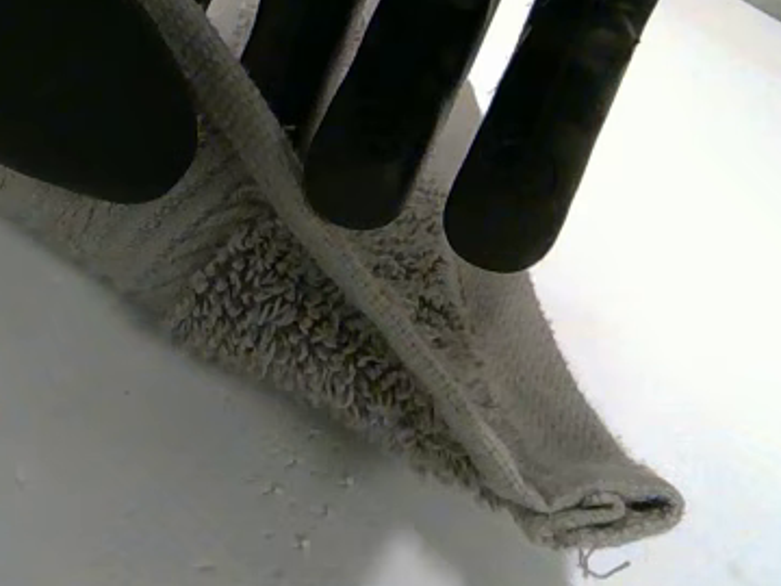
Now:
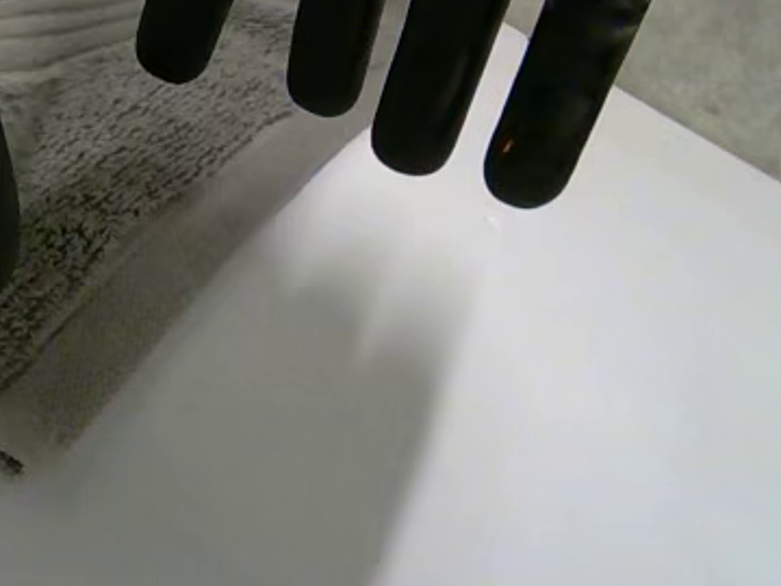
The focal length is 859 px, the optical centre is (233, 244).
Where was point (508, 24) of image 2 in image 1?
out of view
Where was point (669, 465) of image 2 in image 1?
out of view
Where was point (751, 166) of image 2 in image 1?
out of view
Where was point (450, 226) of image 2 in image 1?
out of view
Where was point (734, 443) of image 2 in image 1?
out of view
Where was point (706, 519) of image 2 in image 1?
out of view
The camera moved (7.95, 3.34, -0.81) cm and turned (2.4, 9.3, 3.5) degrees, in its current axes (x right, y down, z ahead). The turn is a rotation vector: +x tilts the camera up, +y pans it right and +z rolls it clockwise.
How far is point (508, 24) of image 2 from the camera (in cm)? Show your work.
Match in image 1: out of view, so can't triangulate
Depth by eye: about 59.4 cm
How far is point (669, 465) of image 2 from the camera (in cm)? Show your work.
Match in image 1: out of view, so can't triangulate
Depth by eye: about 20.8 cm
